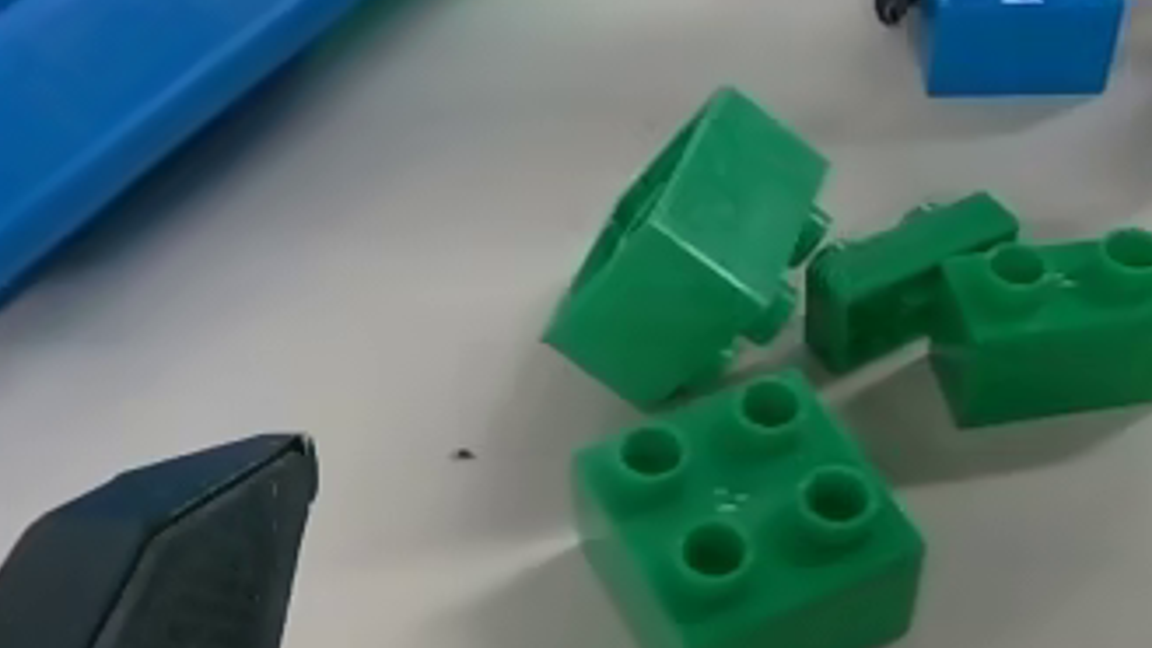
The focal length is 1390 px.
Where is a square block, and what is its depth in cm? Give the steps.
Pixel: (1076, 327)
Endpoints: (1054, 246), (1077, 409)
Apparent span = sqrt((1077 - 1054)^2 + (409 - 246)^2) = 165 px
Physical span ≈ 2.2 cm
Depth = focal length * physical span / apparent span = 1390 * 2.2 / 165 = 18.5 cm
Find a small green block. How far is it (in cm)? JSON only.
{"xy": [747, 541], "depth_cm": 15.3}
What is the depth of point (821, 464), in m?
0.166
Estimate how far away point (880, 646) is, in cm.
16.6
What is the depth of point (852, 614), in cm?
15.8
